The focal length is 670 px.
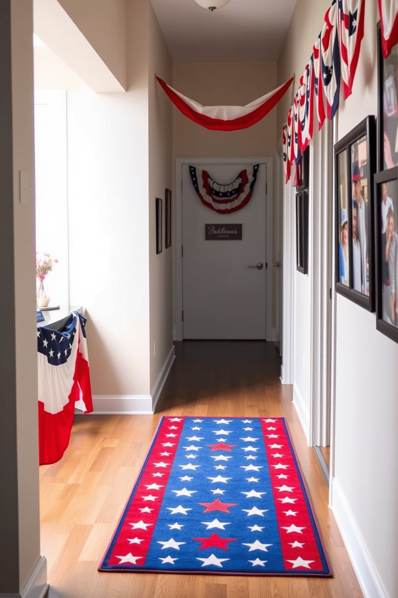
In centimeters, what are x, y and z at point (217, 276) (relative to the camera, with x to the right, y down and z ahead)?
(21, -25, 756)

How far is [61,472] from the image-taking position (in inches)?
147

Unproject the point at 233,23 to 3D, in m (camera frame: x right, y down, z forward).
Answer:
(0.28, -2.29, 5.56)

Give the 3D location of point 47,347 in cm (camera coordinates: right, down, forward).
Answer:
(-85, 27, 374)

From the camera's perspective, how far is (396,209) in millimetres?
1819

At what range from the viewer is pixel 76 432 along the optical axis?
4468 millimetres

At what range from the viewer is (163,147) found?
593 centimetres

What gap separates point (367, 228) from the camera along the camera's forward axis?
2.34 meters

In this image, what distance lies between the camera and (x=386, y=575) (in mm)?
2152

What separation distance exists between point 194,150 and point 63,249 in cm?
294

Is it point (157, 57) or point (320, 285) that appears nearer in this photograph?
point (320, 285)

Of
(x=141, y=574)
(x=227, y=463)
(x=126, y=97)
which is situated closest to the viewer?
(x=141, y=574)

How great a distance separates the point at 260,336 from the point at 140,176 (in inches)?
131

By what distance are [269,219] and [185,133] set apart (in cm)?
133

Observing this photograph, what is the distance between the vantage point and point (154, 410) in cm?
496

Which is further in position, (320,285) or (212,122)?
(212,122)

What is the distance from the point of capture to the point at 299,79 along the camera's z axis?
14.7ft

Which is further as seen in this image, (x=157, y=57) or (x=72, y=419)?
(x=157, y=57)

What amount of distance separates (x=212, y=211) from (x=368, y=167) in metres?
5.31

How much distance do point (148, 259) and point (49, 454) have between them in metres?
1.66

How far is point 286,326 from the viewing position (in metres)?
5.68

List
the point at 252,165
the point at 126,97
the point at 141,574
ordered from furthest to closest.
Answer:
the point at 252,165 → the point at 126,97 → the point at 141,574

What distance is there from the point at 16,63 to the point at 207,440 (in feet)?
9.05
